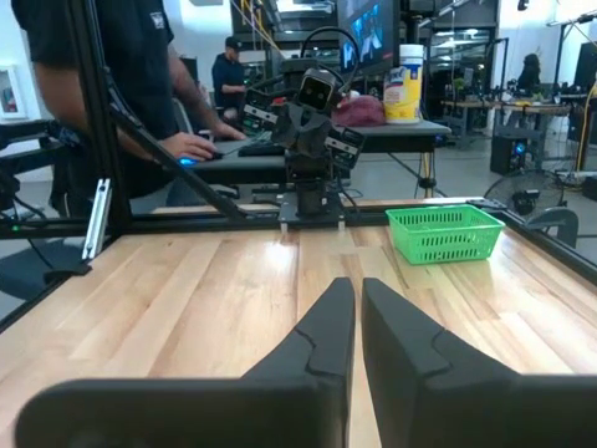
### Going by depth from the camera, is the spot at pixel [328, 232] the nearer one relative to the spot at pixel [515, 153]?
yep

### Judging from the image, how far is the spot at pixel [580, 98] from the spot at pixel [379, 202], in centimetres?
approx. 418.6 centimeters

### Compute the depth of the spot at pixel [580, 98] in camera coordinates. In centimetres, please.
approx. 388.0 centimeters

